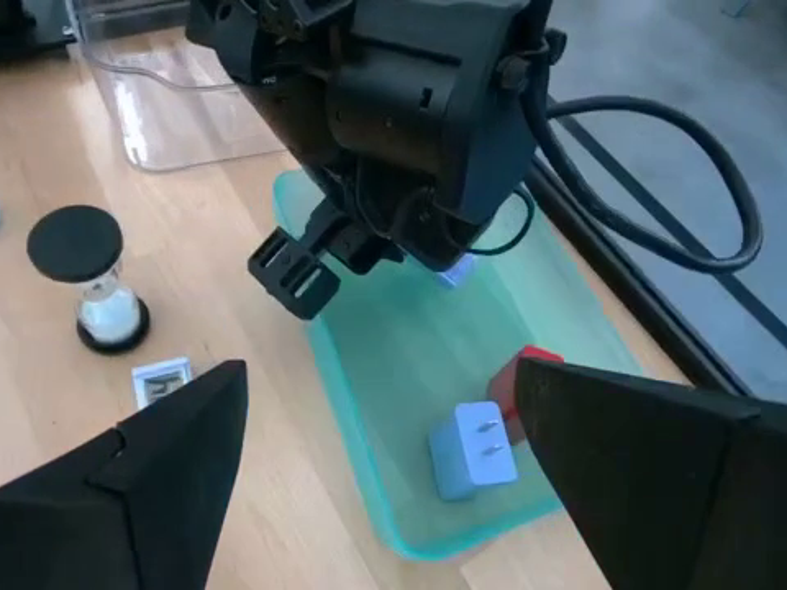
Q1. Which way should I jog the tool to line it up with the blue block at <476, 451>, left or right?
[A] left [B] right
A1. [B]

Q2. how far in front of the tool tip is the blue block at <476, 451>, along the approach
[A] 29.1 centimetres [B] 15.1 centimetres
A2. [B]

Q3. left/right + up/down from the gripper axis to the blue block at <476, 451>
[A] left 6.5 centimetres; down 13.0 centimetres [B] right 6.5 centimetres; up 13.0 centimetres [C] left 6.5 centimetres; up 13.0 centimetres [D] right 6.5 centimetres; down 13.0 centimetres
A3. [D]

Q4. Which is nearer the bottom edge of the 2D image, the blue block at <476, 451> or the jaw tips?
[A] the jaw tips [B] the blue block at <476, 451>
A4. [B]

